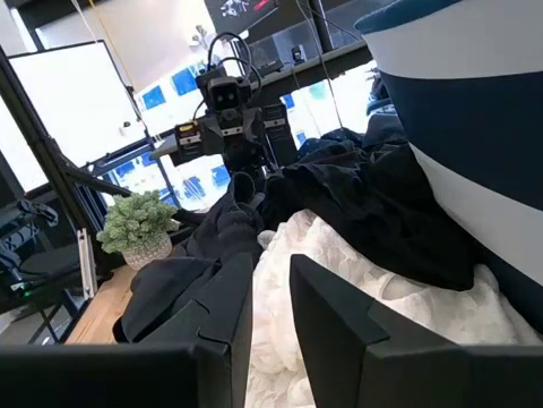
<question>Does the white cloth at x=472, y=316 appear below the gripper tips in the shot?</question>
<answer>Yes</answer>
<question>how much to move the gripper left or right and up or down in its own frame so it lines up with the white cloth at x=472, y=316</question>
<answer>0.147 m right, 0.100 m down</answer>
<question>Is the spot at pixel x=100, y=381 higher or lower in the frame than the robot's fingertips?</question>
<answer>Lower</answer>
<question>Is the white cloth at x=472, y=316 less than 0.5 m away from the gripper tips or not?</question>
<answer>Yes</answer>
